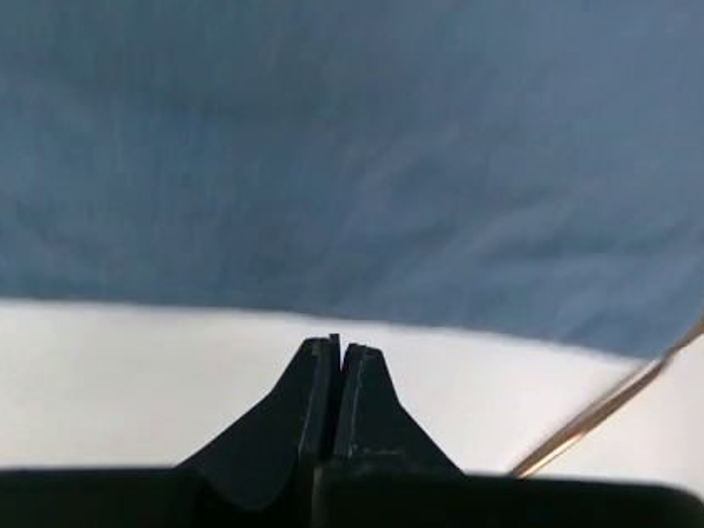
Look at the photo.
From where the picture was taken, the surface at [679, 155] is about 28.8 centimeters away.
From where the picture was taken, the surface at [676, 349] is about 36.7 centimeters away.
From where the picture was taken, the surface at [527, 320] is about 29.4 centimeters away.
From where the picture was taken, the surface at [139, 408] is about 24.7 centimeters away.
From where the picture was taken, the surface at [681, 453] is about 44.1 centimeters away.
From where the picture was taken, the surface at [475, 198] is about 25.6 centimeters away.
